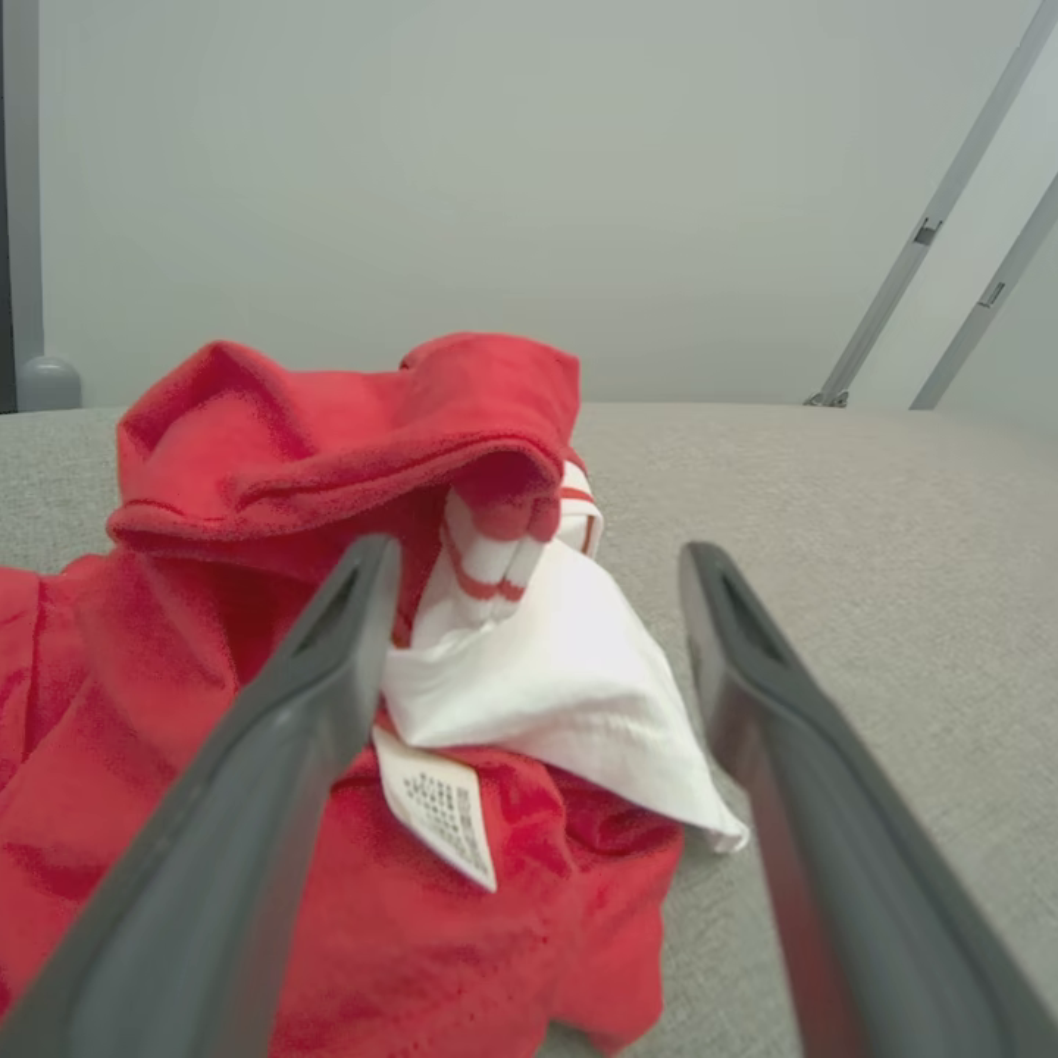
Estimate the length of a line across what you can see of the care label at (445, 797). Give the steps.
Actual size ~ 1.7 cm
Opposite edges: (415, 832), (470, 769)
Apparent size = sqrt((470 - 415)**2 + (832 - 769)**2) = 84 px
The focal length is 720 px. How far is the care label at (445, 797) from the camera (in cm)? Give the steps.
Distance = focal length * actual size / apparent size = 720 * 1.7 / 84 = 14.6 cm
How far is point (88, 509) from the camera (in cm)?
23.3
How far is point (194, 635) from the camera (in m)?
0.136
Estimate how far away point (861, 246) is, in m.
1.010
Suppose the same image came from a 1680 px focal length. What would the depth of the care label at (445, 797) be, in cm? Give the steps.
Distance = focal length * actual size / apparent size = 1680 * 1.7 / 84 = 34.0 cm
